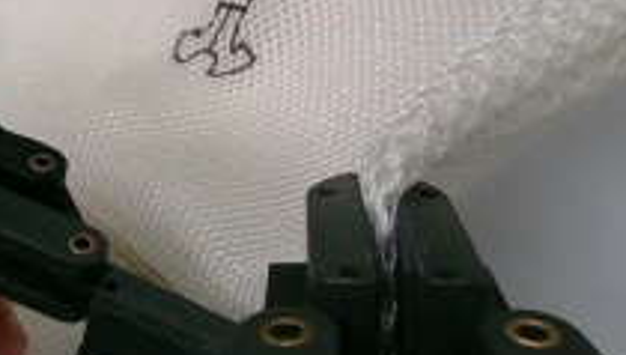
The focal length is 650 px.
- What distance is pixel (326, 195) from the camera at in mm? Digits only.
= 116
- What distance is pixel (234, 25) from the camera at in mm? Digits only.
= 248
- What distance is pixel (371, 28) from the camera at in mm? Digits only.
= 221
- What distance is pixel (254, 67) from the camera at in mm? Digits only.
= 232
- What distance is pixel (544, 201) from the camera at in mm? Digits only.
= 173
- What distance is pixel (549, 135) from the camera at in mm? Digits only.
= 184
